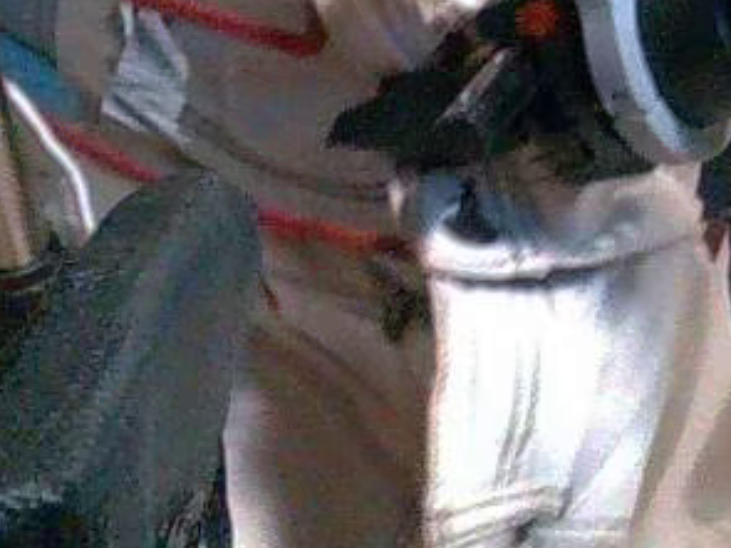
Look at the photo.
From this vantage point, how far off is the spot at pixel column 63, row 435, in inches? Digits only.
2.6
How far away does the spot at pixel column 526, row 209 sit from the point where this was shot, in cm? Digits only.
29.1
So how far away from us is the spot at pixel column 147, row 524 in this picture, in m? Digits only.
0.071
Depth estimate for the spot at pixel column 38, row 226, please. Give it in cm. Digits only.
28.8
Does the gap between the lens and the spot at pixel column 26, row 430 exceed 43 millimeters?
Yes.
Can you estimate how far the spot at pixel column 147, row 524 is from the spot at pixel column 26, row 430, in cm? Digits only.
1.1
